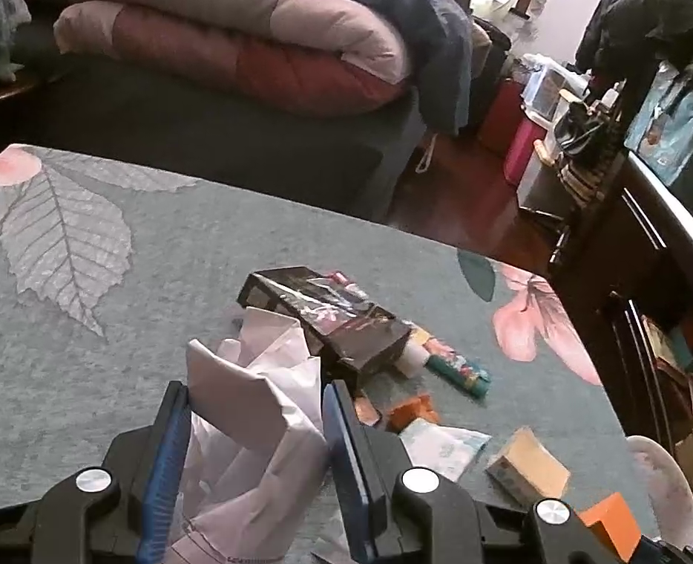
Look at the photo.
Measured from the camera, pixel x=466, y=216 is 73.8 inches away.
Comparing pixel x=403, y=483 and pixel x=582, y=504, the smaller distance from the camera belongs to pixel x=403, y=483.
Between pixel x=435, y=210 and pixel x=369, y=17, the object deeper in the scene is pixel x=435, y=210.
The estimated depth of pixel x=222, y=176 from the camera is 24.0 inches.
Pixel x=596, y=348 has a depth from the camera of 41.1 inches.
